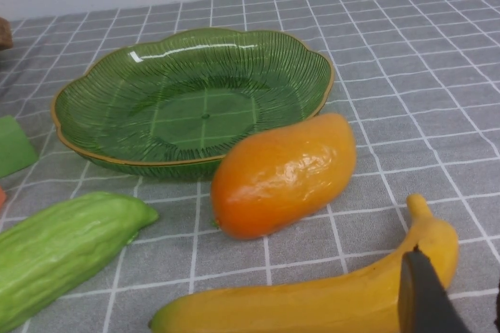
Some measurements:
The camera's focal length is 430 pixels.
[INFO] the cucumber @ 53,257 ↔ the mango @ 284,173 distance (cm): 14.0
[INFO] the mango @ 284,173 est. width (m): 0.065
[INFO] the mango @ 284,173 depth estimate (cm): 26.8
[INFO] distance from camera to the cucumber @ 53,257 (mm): 245
